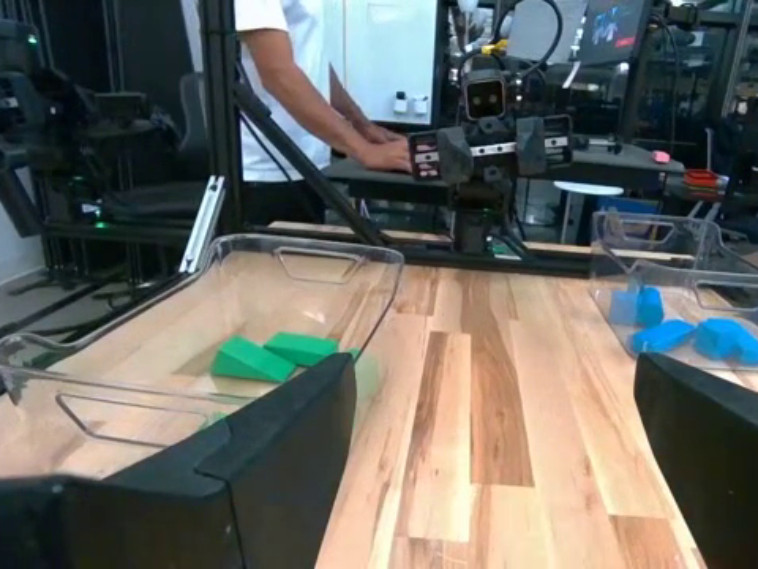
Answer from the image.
Q: Which way is the green block at (245, 362) from the fingertips, left or right, and how far? Round it.
A: 19 cm to the left.
Q: How much more forward travel do the fingers need to be level with the green block at (245, 362)? Round it.
A: 28 cm.
